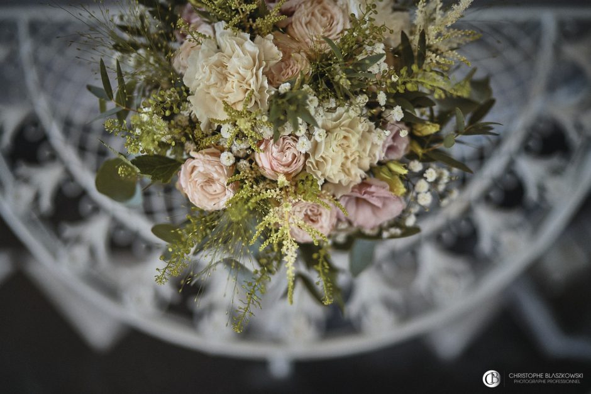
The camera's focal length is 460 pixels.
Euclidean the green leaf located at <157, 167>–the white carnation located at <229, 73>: 3.5 inches
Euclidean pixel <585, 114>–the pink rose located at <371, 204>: 13.0 inches
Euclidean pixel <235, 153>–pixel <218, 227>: 2.3 inches
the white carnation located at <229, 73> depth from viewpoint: 12.3 inches
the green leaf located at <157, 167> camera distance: 13.4 inches
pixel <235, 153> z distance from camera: 13.1 inches
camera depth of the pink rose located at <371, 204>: 14.1 inches
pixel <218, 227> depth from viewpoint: 13.8 inches
